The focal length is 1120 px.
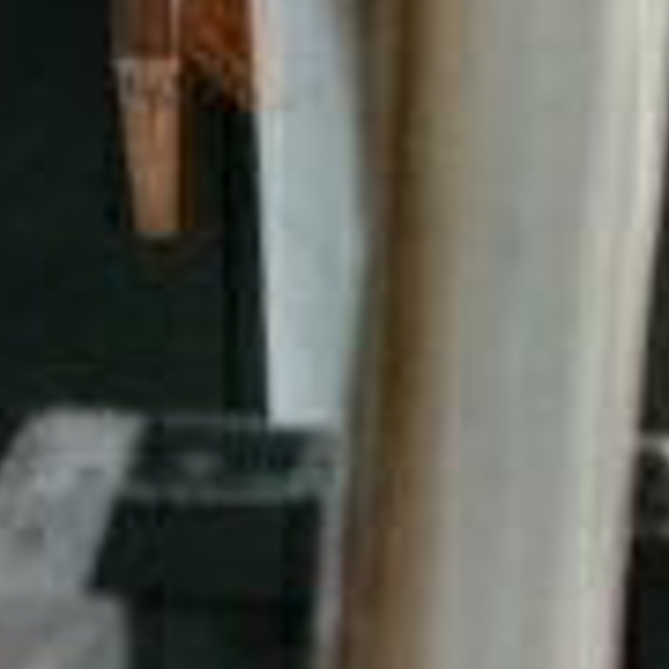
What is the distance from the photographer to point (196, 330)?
65.6 centimetres

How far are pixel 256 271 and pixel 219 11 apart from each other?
292mm

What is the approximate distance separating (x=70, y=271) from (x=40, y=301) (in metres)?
0.025

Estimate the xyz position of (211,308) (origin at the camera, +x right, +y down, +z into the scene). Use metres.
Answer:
(-0.071, -0.015, 0.654)

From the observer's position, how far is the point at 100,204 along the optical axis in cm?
65.3

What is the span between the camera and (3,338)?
66.6 centimetres

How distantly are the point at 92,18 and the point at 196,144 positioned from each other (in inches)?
3.50

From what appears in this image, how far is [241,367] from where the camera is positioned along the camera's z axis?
656 mm

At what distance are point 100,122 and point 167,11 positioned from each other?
431 millimetres

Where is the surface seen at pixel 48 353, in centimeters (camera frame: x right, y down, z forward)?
(-16.8, 1.1, 66.5)

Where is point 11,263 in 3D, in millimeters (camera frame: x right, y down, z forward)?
(-188, -41, 660)

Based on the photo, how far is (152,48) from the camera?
0.224 m

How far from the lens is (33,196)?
2.144 feet

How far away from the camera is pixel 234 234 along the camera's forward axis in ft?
2.129

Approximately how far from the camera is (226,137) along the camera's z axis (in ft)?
2.112

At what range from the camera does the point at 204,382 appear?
25.93 inches

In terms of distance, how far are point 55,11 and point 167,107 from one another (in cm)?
43.0
